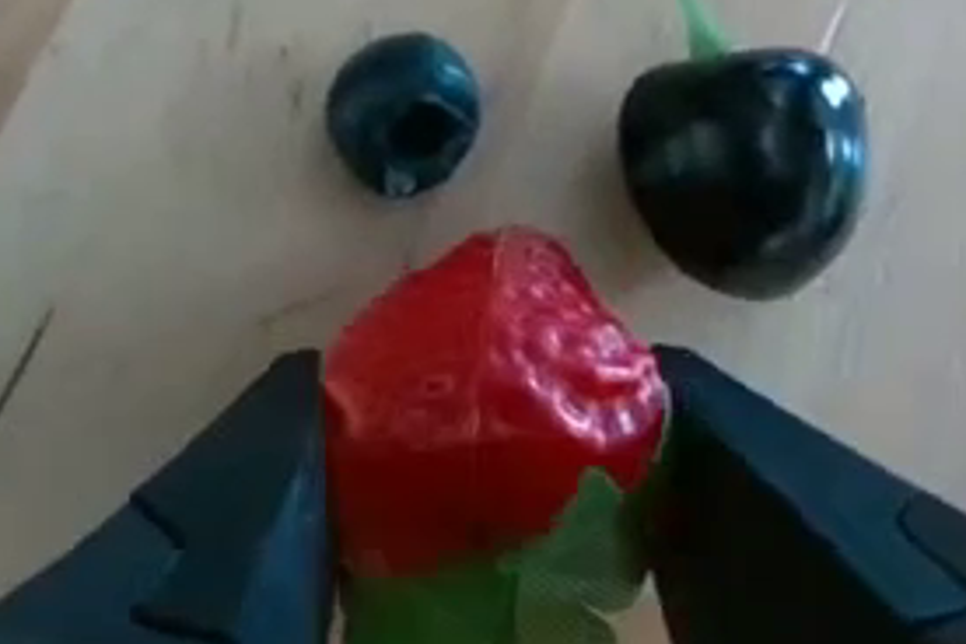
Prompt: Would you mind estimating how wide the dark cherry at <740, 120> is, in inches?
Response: Somewhere near 0.8 inches.

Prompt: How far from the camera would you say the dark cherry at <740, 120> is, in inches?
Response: Somewhere near 3.8 inches.

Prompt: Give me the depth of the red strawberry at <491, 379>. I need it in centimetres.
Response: It's 8.8 centimetres away.

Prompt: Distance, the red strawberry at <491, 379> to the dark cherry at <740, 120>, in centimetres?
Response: About 3.2 centimetres, straight-line.

